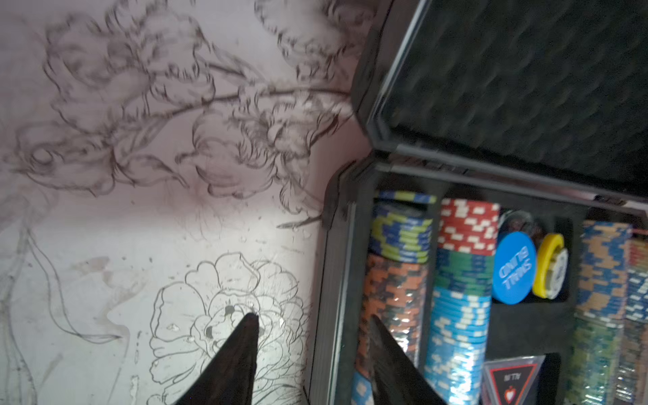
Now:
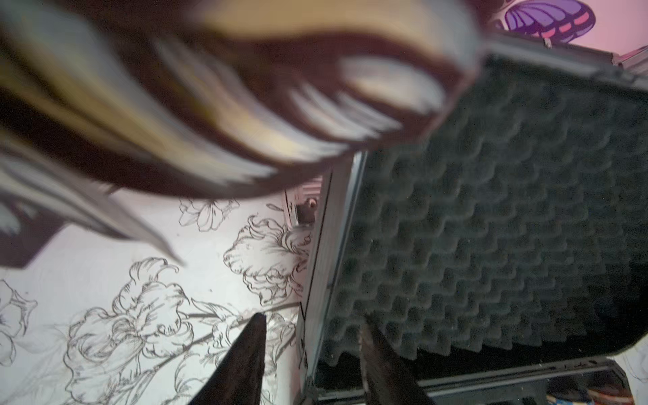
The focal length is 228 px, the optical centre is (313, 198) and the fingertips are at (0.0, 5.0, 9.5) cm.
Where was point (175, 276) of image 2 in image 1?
[190, 8]
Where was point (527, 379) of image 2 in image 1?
[572, 200]
